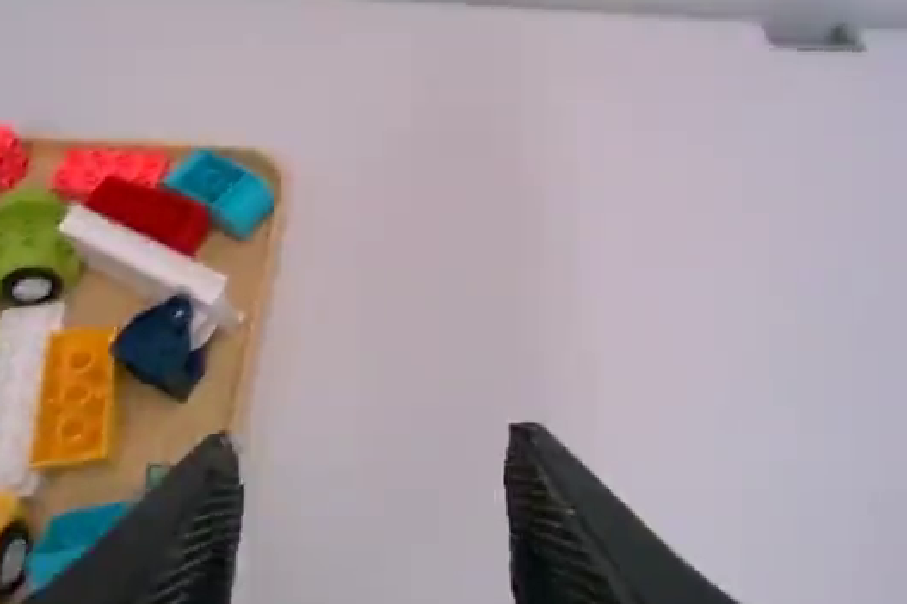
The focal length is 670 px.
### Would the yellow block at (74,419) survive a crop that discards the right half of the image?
Yes.

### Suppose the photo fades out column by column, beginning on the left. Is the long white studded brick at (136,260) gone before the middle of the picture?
Yes.

